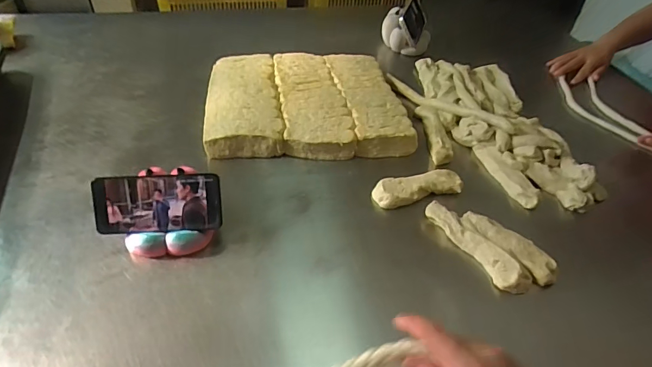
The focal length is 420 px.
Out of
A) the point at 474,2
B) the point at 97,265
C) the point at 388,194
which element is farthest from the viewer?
the point at 474,2

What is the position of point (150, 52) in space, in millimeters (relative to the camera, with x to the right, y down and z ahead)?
(-386, -288, 928)

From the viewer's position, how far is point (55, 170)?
66.8 cm

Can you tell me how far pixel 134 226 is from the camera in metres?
0.555

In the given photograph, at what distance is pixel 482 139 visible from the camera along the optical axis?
74.2 cm

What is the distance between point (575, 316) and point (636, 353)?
0.690ft

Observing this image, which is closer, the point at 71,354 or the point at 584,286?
the point at 71,354

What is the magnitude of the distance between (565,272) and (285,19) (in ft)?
4.313

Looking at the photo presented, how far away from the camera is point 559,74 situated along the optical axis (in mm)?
949

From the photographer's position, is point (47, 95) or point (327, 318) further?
point (47, 95)

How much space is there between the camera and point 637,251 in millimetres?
1282

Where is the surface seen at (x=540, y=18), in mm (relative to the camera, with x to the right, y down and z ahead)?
(1032, -792, 2021)

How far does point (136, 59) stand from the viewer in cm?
90.5

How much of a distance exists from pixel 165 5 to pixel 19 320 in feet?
6.064

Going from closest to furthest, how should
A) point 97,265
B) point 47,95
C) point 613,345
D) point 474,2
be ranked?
point 97,265, point 47,95, point 613,345, point 474,2

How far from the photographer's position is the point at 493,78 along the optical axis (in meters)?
0.914

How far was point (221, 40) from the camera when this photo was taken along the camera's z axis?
1.007 m

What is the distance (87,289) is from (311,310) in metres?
0.279

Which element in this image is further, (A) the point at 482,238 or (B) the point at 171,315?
(A) the point at 482,238

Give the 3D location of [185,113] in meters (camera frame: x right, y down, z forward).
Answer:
(-0.266, -0.132, 0.794)

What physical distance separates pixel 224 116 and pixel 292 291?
0.343 metres

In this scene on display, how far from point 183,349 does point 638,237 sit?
4.443ft

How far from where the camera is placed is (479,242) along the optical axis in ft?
1.921
